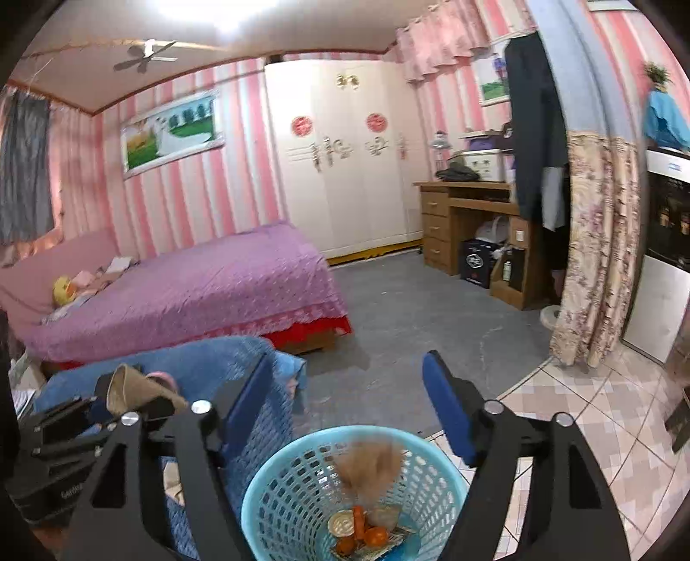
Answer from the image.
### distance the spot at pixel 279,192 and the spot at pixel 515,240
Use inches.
About 95.5 in

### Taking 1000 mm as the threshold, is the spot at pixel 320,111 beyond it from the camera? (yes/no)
Yes

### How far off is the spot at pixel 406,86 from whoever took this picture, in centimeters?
About 225.9 cm

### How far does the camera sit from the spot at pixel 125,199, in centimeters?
About 219.2 cm

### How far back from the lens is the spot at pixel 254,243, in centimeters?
About 180.1 cm

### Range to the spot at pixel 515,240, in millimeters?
About 1313 mm

